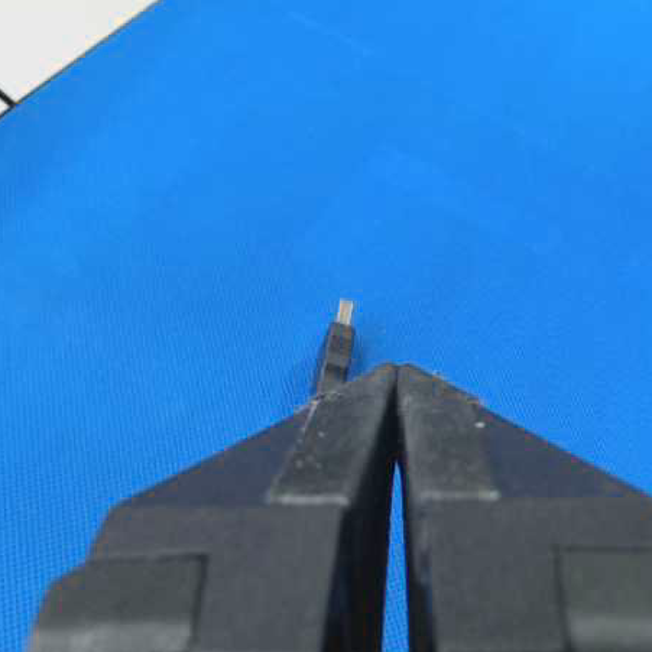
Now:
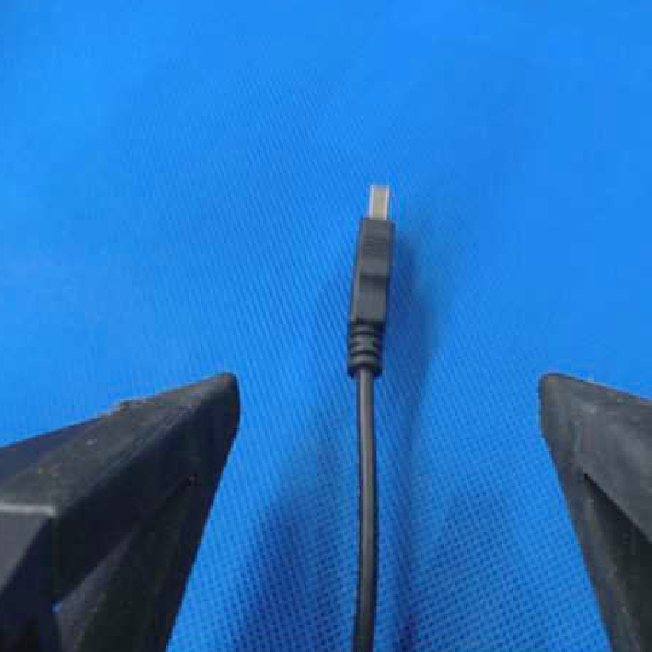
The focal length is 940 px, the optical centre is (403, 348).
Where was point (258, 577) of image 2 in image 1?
hidden
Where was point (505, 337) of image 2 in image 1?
hidden
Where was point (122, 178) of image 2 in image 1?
[145, 263]
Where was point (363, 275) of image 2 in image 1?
[329, 365]
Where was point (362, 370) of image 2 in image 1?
hidden
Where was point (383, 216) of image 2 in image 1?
[347, 322]
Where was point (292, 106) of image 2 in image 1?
[282, 227]
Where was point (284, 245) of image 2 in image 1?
[265, 332]
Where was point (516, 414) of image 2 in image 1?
hidden
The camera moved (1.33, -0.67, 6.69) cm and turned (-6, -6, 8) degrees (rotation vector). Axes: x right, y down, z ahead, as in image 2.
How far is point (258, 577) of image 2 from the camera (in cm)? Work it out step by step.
In image 1: hidden, so can't triangulate
Depth by eye ≈ 17.0 cm
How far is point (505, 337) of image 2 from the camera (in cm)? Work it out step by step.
In image 1: hidden, so can't triangulate
Depth by eye ≈ 20.0 cm
